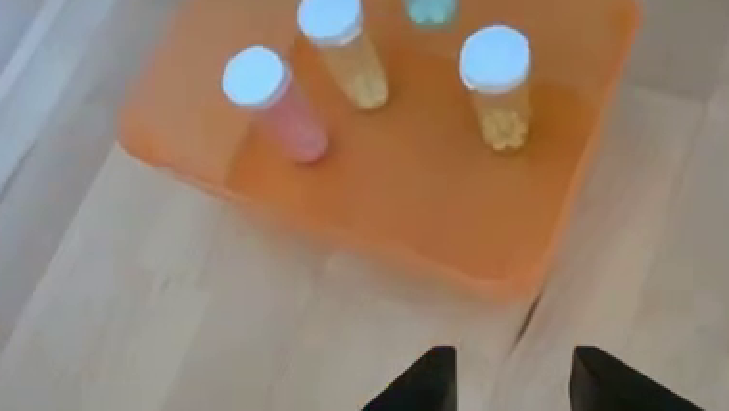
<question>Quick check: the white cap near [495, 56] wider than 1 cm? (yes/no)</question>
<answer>Yes.</answer>
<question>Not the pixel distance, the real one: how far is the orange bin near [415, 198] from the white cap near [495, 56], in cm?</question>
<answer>9</answer>
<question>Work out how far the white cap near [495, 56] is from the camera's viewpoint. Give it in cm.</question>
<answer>24</answer>
